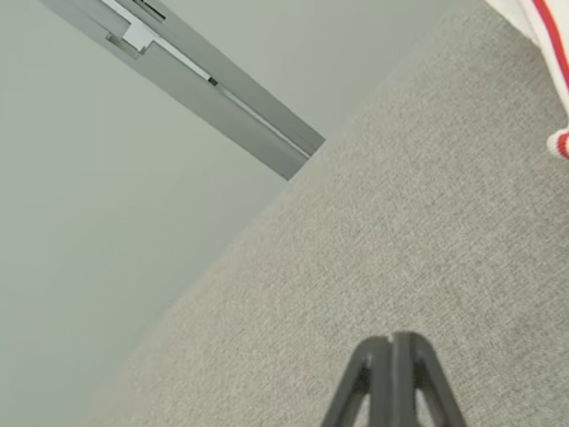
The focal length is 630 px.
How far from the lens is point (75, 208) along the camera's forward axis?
82.2cm

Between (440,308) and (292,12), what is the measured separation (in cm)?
56.4

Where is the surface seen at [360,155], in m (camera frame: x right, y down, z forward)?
(0.045, -0.033, 0.367)

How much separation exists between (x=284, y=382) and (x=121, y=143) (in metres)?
0.552

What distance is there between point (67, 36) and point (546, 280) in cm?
63.4

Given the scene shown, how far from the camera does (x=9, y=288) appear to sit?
878 mm

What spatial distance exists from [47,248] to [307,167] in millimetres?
520

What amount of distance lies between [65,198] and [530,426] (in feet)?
2.393

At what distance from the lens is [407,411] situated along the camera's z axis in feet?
0.266

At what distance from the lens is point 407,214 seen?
282mm

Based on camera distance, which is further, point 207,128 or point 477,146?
point 207,128

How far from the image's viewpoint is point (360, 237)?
0.305 meters

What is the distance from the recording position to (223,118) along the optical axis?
2.573ft

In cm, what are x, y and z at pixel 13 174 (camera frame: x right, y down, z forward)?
(-31.2, -4.2, 79.1)

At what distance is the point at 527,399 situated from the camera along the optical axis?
0.574 feet

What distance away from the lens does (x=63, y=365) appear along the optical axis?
0.958 meters

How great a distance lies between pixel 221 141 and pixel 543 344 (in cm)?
64.2

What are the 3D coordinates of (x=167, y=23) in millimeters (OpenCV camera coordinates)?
(-119, -200, 723)

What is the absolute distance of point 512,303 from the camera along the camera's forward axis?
0.200m
